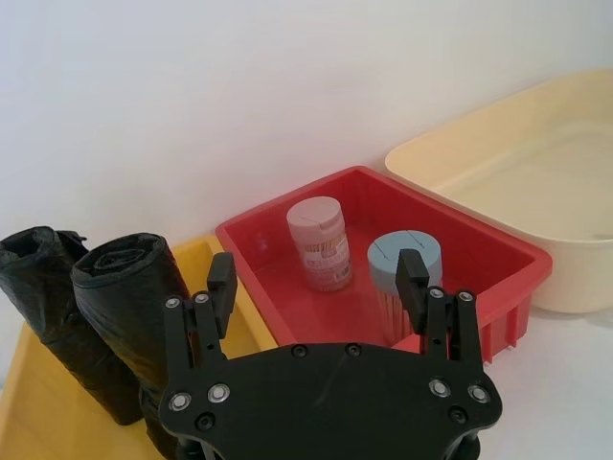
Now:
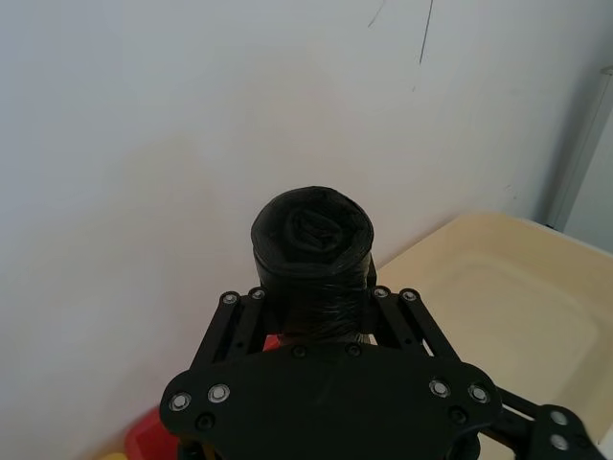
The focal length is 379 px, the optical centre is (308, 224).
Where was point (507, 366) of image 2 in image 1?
[597, 206]
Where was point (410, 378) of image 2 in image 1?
on the gripper
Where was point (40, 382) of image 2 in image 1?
[148, 155]
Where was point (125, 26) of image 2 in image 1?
out of view
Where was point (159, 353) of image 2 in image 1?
[238, 160]
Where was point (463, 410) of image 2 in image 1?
on the gripper
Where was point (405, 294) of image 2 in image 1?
on the gripper
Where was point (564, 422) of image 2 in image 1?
on the gripper
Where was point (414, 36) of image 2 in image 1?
out of view
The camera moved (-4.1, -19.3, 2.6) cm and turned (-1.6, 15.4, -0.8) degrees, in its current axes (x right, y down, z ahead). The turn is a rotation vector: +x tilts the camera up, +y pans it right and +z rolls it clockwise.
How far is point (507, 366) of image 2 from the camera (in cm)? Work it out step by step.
Match in image 1: (597, 206)
Lens distortion: small
With the camera's turn undone = (597, 206) rotated by (1.6, -15.4, 0.8) degrees = (461, 201)
Shift in y = 201 - 366 = -165 px
Pixels from centre = 201 - 224 = -23 px
Depth = (focal length * move down - pixels from centre * move ahead) / shift = (379 * (-19.3) - (-23) * 2.6) / (-165) = (-7314.7 - (-59.8)) / (-165) = -7254.9 / (-165) = 44.0 cm
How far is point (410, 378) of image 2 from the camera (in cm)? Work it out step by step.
Match in image 1: it moves with the camera, so can't triangulate
Depth: about 10.7 cm
